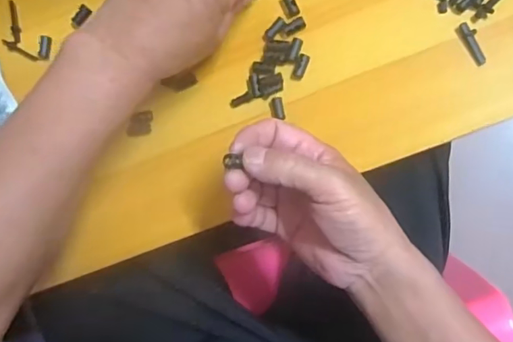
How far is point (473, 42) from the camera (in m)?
0.38
